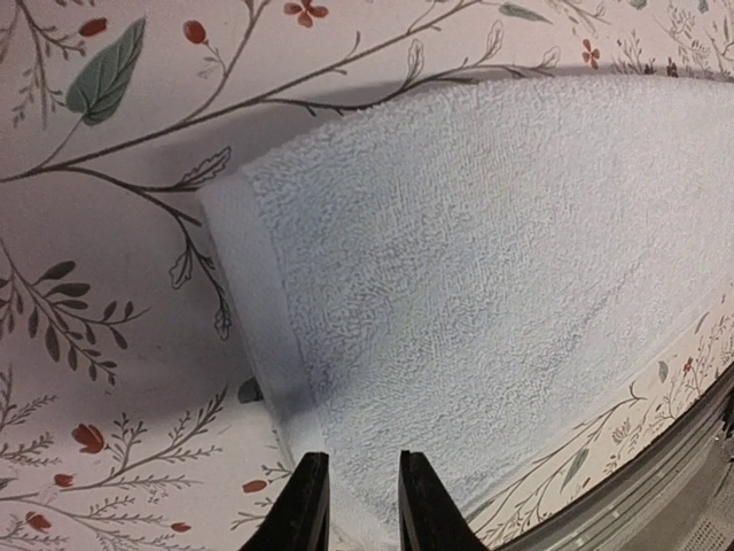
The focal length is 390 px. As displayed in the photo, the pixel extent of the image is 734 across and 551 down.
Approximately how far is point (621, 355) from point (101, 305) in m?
0.240

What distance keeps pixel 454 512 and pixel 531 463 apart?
14.2cm

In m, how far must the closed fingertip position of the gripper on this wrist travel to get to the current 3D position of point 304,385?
0.035

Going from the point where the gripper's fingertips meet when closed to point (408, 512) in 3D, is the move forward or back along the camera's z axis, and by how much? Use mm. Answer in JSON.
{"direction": "back", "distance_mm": 20}

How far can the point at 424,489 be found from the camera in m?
0.073

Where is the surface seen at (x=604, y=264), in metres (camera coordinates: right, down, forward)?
(0.114, -0.003, 0.161)

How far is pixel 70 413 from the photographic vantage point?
3.72 inches

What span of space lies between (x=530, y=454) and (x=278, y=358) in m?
0.142

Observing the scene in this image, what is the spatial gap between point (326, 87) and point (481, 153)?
0.183ft

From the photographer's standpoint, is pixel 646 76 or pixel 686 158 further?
pixel 686 158

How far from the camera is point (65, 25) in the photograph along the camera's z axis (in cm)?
7.3

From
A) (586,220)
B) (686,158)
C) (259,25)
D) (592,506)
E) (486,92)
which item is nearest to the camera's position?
(259,25)

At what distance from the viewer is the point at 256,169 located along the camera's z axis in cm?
10.2

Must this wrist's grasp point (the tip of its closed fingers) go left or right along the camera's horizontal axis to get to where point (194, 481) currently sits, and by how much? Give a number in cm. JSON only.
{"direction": "left", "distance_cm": 5.9}

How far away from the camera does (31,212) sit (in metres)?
0.081

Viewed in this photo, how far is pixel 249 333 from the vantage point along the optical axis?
11.0 cm

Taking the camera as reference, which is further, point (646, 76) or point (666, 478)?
point (666, 478)

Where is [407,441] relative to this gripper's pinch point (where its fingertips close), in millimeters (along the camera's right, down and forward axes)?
(17, 13, 45)

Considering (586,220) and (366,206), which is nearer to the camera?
(366,206)

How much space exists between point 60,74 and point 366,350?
0.126m

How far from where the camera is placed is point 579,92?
0.136 meters

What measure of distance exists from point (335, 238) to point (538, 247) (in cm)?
8.2

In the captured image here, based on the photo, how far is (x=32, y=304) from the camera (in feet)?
0.281

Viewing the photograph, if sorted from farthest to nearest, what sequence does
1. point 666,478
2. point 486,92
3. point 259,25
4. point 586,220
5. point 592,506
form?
point 666,478, point 592,506, point 586,220, point 486,92, point 259,25

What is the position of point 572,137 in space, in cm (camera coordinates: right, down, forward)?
(8.6, -5.4, 13.8)

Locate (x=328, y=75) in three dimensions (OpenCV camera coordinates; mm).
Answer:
(-10, -57, 104)

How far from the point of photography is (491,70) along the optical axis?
122mm
